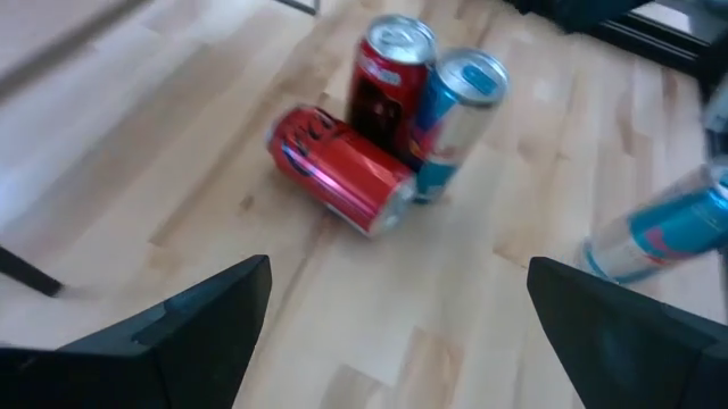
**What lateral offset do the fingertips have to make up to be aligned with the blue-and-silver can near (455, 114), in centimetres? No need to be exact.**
For the blue-and-silver can near (455, 114): 5 cm right.

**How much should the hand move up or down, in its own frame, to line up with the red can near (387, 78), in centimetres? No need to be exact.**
Move the gripper 5 cm up.

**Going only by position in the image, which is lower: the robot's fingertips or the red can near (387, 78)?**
The robot's fingertips are lower in the image.

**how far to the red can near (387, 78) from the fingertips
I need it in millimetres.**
Roughly 190 mm.

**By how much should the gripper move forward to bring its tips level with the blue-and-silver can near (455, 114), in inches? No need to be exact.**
6 in or so.

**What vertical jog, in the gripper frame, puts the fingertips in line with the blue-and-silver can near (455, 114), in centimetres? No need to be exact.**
You'd move 3 cm up.

